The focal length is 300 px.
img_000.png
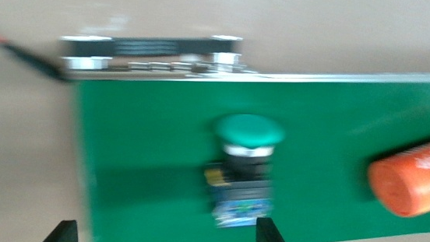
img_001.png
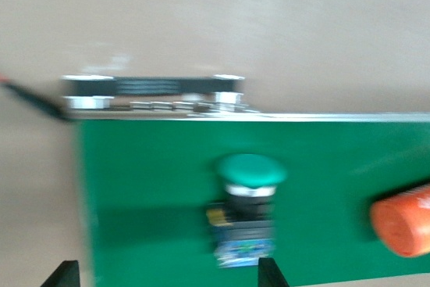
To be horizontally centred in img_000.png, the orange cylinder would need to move left.
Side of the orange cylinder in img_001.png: right.
